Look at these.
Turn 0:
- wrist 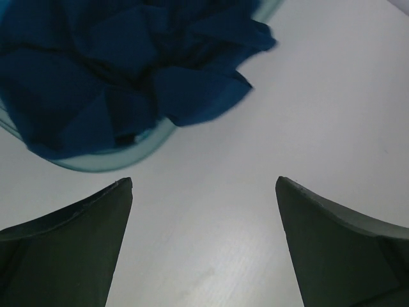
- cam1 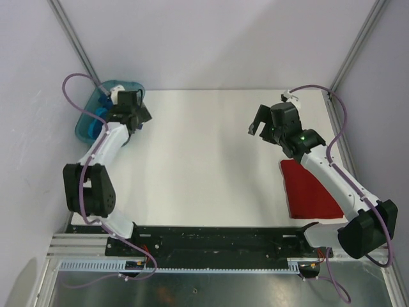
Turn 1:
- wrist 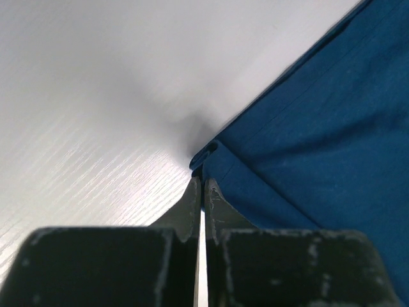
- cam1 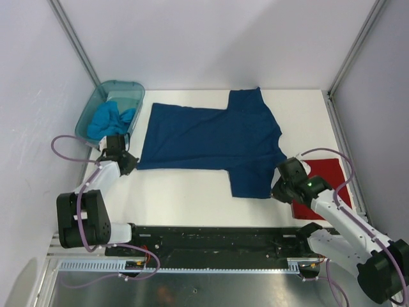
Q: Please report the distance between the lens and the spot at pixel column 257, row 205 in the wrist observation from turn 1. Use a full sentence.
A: The distance between the camera and the spot at pixel column 257, row 205 in the wrist observation from turn 1 comes out to 204 mm.
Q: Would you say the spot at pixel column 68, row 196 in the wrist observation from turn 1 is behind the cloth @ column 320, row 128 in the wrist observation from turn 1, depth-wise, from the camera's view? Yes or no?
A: No.
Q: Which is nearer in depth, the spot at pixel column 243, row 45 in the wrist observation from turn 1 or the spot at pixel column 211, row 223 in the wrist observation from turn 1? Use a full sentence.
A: The spot at pixel column 243, row 45 in the wrist observation from turn 1 and the spot at pixel column 211, row 223 in the wrist observation from turn 1 differ in depth, and the closer of them is the spot at pixel column 211, row 223 in the wrist observation from turn 1.
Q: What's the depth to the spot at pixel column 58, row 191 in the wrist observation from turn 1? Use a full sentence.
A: The camera depth at the spot at pixel column 58, row 191 in the wrist observation from turn 1 is 165 mm.
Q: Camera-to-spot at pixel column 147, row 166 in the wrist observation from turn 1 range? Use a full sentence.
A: Relative to the camera, the spot at pixel column 147, row 166 in the wrist observation from turn 1 sits at a depth of 179 mm.
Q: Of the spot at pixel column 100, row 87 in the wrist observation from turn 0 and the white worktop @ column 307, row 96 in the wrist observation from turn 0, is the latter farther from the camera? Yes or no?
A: Yes.
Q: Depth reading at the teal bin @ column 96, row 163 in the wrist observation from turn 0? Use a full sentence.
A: The z-distance from the camera to the teal bin @ column 96, row 163 in the wrist observation from turn 0 is 222 mm.
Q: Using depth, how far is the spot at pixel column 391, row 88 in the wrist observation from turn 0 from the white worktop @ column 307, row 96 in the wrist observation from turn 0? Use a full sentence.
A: The segment joining the spot at pixel column 391, row 88 in the wrist observation from turn 0 and the white worktop @ column 307, row 96 in the wrist observation from turn 0 has a length of 124 mm.
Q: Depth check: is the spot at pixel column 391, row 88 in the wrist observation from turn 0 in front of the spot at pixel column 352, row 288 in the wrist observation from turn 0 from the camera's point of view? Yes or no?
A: No.
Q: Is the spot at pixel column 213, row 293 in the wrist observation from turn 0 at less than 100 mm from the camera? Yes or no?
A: No.
